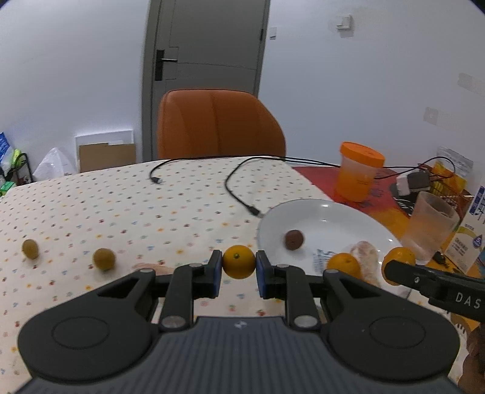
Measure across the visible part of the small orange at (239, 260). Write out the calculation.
Real size: about 2.2 cm
Endpoints: (239, 245), (239, 279)
Apparent size = 279 - 245 = 34 px
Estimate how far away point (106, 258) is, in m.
0.21
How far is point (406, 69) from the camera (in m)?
0.56
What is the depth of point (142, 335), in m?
0.05
